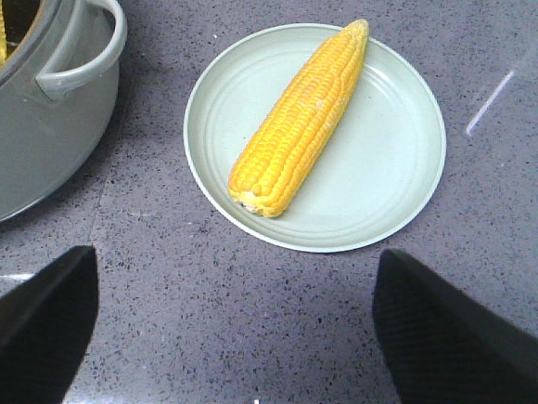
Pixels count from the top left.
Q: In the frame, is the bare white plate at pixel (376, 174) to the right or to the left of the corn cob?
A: Right
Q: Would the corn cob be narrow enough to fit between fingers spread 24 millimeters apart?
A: No
